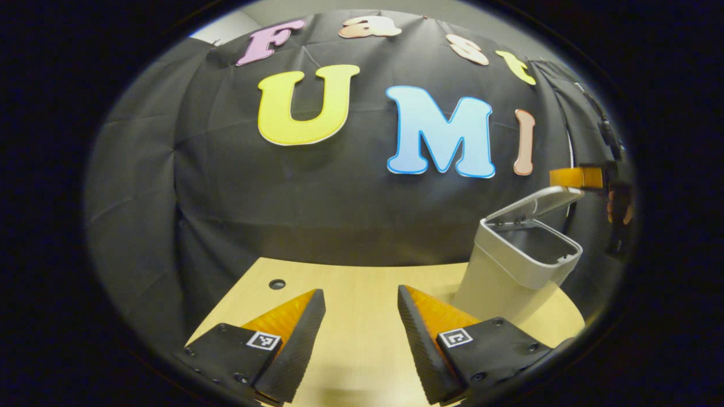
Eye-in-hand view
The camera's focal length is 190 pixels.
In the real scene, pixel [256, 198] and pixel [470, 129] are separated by 0.766 meters, point to point.
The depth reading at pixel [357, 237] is 0.599 meters.
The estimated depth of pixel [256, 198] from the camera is 0.546 meters.
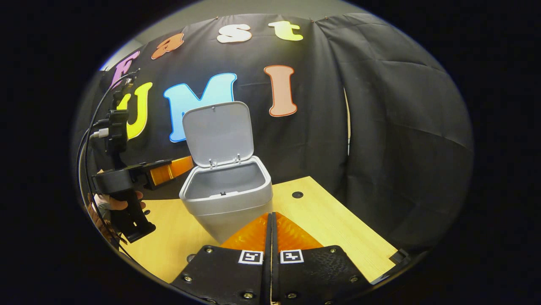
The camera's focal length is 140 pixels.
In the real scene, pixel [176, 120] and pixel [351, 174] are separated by 0.931 meters, point to point.
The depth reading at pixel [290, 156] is 0.704 meters.
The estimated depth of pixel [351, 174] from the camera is 0.649 meters.
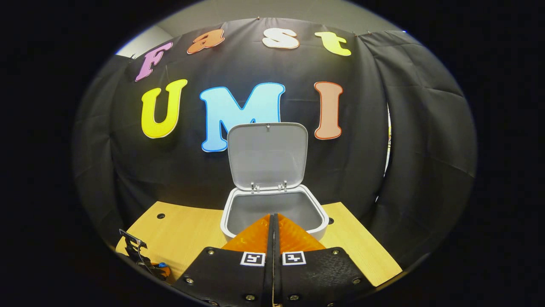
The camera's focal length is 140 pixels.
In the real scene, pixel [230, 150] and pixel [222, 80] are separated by 0.386 meters, point to point.
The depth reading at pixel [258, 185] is 0.353 meters.
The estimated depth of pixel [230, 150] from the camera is 0.304 meters.
